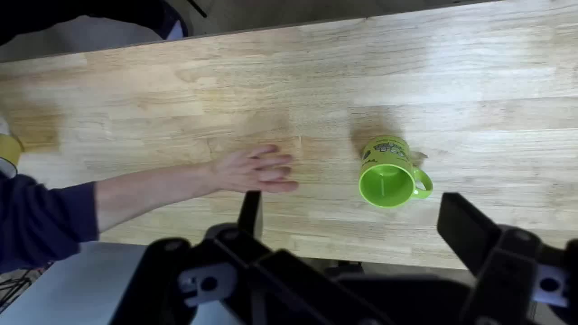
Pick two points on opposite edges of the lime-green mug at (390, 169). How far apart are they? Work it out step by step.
Real size ≈ 11.9 cm
Edges: (380, 136), (401, 204)
Size in the image = √((401 - 380)² + (204 - 136)²) = 71 px
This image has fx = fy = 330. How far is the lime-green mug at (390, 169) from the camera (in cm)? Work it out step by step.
Depth = focal length × real size / size in the image = 330 × 11.9 / 71 = 55.3 cm
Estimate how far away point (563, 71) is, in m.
0.46
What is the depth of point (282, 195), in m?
0.70
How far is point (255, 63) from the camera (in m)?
0.56
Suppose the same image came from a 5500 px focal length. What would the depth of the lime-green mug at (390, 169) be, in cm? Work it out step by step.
Depth = focal length × real size / size in the image = 5500 × 11.9 / 71 = 921.8 cm
